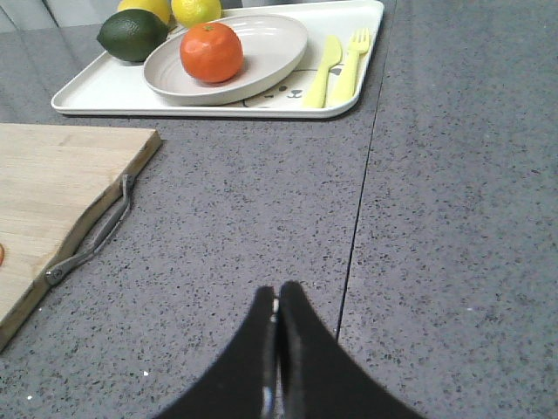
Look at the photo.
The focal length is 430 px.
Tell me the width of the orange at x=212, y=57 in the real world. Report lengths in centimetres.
6.8 cm wide.
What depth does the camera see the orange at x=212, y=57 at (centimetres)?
It's 46.7 cm away.
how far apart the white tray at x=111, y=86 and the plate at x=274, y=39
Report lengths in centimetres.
My estimate is 22.1 cm.
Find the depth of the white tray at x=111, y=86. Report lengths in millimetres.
Somewhere near 556 mm.
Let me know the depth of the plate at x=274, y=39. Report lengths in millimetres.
It's roughly 573 mm from the lens.
